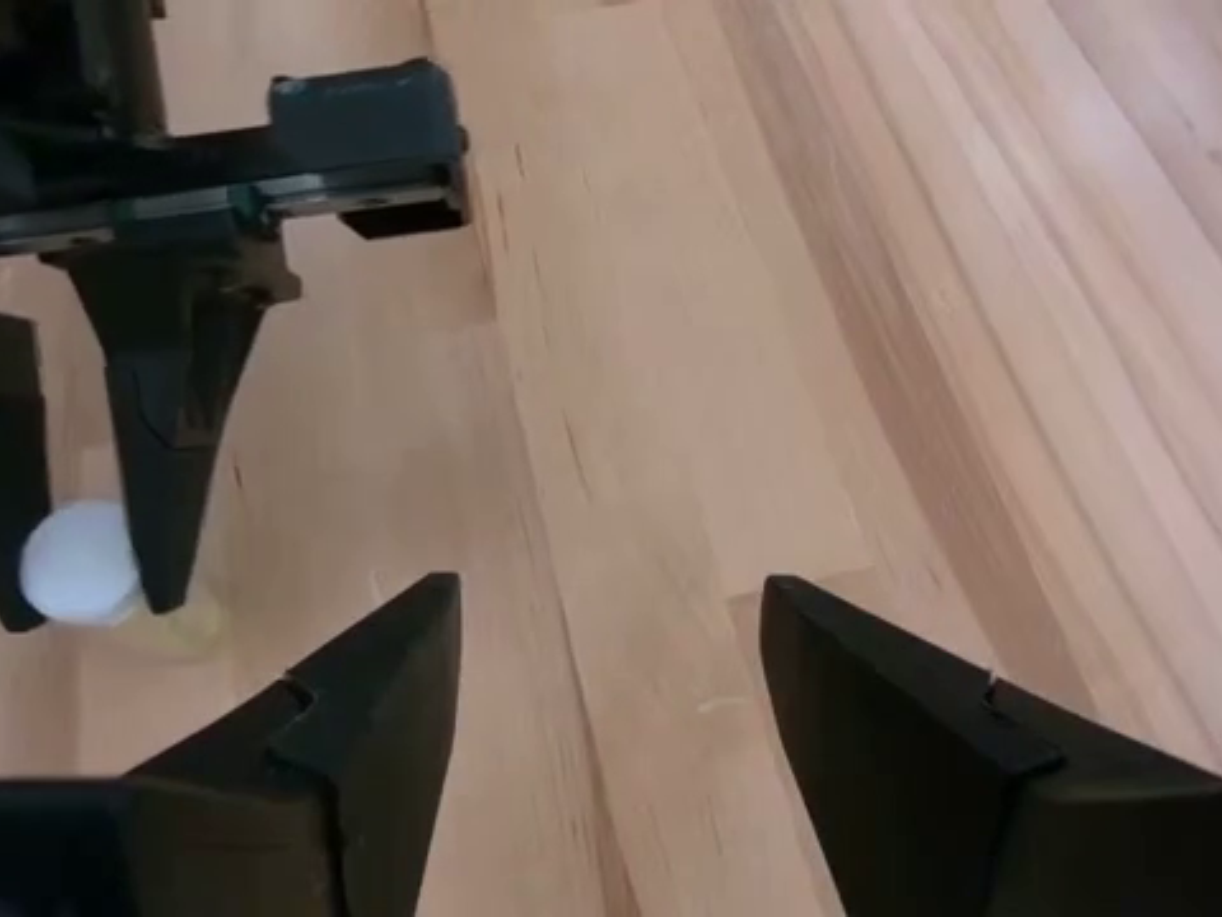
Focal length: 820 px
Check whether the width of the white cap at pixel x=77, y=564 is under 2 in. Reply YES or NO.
YES
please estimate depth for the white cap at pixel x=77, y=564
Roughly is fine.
7 in
